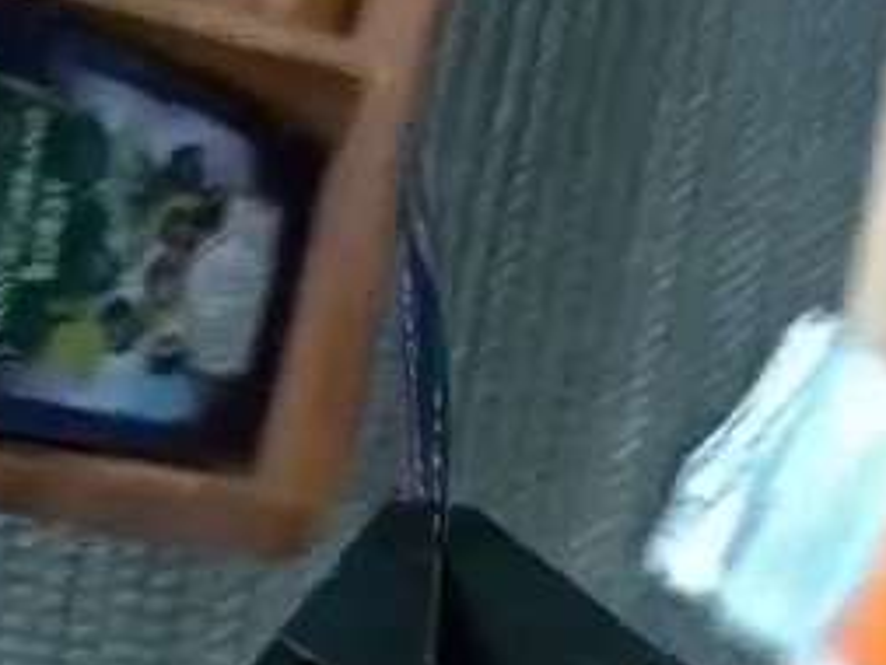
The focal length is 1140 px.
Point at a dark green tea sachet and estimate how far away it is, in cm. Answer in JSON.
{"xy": [71, 257], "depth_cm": 17.8}
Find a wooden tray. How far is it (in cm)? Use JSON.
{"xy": [334, 78], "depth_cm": 19.2}
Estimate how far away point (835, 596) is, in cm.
25.3
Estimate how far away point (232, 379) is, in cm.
19.6
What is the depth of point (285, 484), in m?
0.187
